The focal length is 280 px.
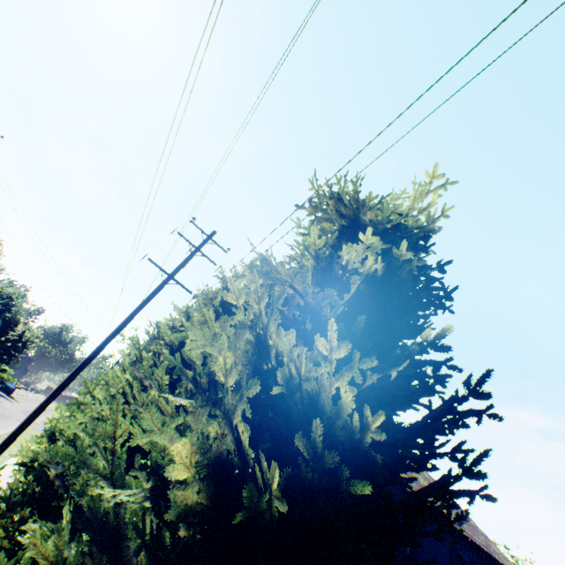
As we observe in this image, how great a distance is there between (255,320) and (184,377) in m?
1.04

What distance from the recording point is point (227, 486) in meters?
1.78

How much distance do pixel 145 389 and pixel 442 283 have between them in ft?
23.0

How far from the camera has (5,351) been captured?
50781mm

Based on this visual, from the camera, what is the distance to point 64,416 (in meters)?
10.1

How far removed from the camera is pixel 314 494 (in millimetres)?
1519

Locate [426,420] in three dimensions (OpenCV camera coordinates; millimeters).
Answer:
(1268, 1214, 2482)

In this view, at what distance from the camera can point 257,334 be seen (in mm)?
2234

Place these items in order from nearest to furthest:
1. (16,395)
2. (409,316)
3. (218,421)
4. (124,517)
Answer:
(218,421)
(124,517)
(409,316)
(16,395)

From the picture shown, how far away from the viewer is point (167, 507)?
2023 mm

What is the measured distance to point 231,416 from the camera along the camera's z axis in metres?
1.71

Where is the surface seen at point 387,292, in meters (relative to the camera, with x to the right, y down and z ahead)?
(1.15, 0.11, 3.09)

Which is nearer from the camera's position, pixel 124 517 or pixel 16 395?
pixel 124 517

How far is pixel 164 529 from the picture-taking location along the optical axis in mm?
1583

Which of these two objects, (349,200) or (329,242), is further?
(349,200)

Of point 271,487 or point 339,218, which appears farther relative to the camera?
point 339,218

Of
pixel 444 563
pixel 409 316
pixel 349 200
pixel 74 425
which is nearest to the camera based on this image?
pixel 409 316

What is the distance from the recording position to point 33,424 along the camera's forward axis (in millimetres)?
36156

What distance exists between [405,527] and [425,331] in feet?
5.50

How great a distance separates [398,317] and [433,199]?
6.57ft

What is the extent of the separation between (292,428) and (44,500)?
8.05 m

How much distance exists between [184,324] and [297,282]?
20.1ft

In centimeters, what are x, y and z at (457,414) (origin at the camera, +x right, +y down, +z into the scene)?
(158, 119, 255)
